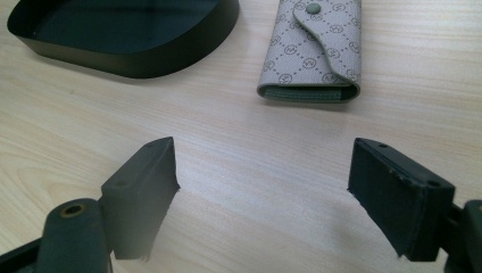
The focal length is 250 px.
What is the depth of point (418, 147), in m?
0.137
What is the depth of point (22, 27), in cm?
30.3
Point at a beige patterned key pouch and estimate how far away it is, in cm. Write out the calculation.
Location: (312, 68)
Endpoints: (269, 50), (360, 51)
Size in pixels = sqrt((360 - 269)**2 + (51 - 50)**2) = 91 px
Physical size ~ 5.9 cm
Depth = focal length * physical size / size in pixels = 250 * 5.9 / 91 = 16.2 cm
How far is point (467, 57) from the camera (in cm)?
15.8
